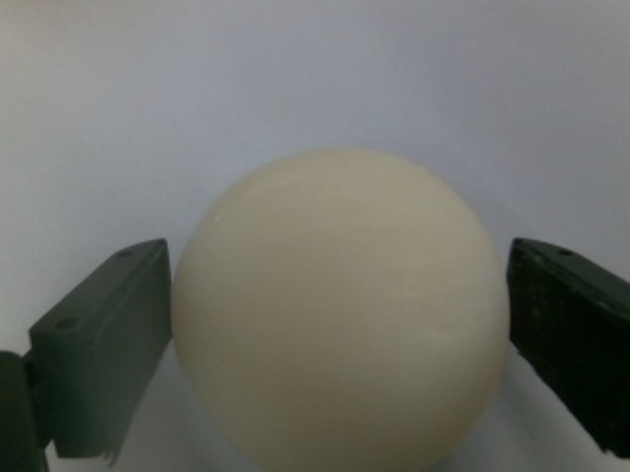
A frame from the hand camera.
Range to the ball at pixel 339,307?
=> 69 mm
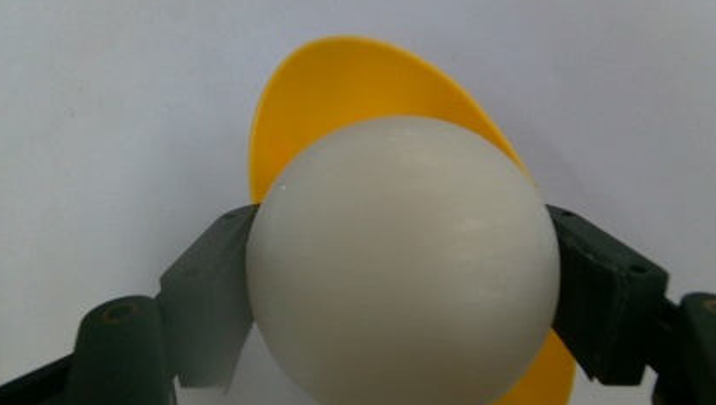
Range to the white ball at pixel 402,263?
=> 61 mm
